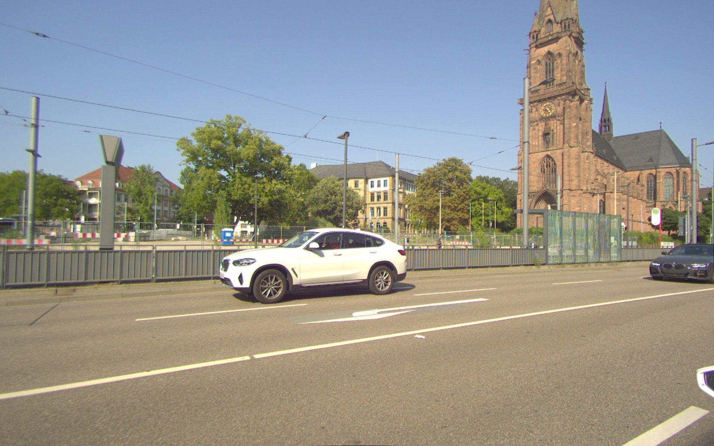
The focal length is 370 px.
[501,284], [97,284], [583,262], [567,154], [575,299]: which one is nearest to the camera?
[575,299]

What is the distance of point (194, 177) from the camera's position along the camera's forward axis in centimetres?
5539

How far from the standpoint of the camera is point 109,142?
9183 millimetres

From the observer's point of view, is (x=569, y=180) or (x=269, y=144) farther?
(x=569, y=180)

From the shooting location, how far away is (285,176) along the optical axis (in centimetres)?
6746

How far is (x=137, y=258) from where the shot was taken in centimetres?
927

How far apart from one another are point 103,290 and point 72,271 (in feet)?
2.96

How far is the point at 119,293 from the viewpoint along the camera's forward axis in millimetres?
8567

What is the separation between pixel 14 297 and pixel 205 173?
51.6 metres

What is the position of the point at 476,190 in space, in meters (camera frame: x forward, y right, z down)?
(77.56, 24.86, -7.22)

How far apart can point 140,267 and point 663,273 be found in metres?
17.7

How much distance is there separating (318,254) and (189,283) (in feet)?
12.8

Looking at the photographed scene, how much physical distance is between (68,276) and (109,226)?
1378mm

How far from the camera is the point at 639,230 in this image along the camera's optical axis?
233 ft

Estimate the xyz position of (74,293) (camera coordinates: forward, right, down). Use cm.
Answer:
(817, -637, 145)

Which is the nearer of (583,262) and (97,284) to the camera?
(97,284)

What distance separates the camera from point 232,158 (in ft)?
200

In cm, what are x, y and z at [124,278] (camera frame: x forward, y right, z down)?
(938, -602, 131)

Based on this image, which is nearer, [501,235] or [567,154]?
[501,235]

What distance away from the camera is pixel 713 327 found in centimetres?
603

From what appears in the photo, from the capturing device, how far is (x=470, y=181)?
257ft

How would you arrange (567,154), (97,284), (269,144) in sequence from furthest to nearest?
(567,154) > (269,144) > (97,284)

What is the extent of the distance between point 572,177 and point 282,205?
201 ft
